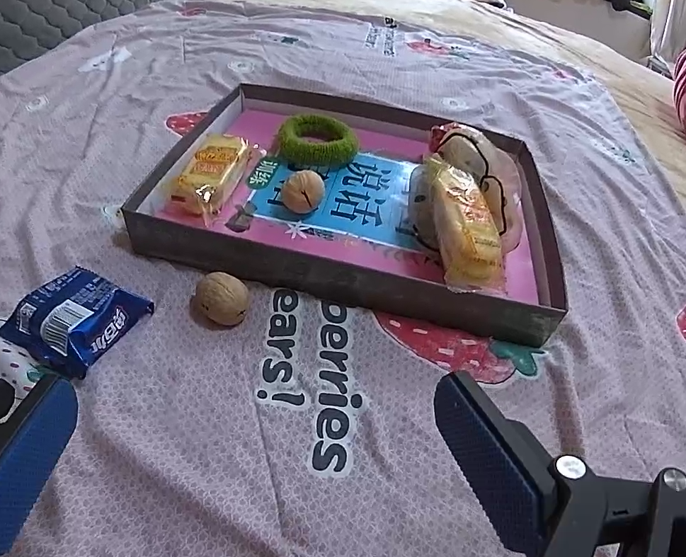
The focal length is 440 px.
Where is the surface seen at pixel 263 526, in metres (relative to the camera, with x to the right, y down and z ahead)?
(-0.029, 0.107, 0.162)

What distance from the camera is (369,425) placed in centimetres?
20.9

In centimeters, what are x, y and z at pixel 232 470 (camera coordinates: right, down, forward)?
(-4.7, 8.9, 18.1)

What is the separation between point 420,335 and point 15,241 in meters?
0.289

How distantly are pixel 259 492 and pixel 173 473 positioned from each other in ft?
0.131

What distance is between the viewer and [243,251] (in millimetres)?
262

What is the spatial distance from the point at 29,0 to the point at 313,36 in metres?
0.537

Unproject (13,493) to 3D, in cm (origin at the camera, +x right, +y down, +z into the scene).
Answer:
(-6.4, 4.6, 6.2)

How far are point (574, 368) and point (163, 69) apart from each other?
1.836 ft

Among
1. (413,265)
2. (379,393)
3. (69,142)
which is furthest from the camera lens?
(69,142)

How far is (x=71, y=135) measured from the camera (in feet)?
1.187

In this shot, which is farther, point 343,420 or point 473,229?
point 473,229

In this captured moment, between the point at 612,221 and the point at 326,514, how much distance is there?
376 millimetres

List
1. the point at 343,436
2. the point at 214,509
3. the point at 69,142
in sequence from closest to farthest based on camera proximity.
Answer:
the point at 214,509 < the point at 343,436 < the point at 69,142

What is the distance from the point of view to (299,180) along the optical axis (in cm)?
30.4

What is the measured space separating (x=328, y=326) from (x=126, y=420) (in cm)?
12.7

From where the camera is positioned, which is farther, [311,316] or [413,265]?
[413,265]

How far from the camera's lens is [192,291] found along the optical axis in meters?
0.264

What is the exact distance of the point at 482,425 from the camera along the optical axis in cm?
9.4

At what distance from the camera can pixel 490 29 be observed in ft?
3.137

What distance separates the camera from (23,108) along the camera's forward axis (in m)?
0.387

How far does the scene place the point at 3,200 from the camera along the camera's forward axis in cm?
27.6

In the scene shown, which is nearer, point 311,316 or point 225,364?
point 225,364
